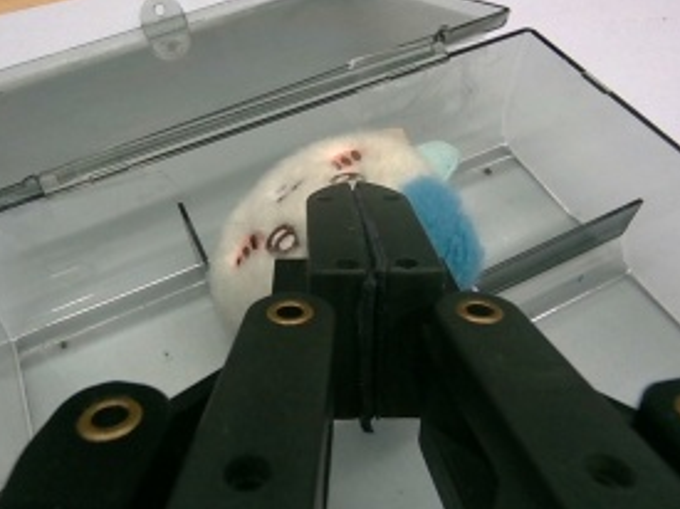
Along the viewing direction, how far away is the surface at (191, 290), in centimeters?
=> 16.7
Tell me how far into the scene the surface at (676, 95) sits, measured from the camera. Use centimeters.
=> 22.5
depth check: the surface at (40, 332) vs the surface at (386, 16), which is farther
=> surface at (386, 16)
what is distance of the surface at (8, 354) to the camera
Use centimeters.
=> 14.7
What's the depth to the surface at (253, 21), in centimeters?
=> 25.3
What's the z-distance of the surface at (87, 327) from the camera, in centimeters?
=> 15.9
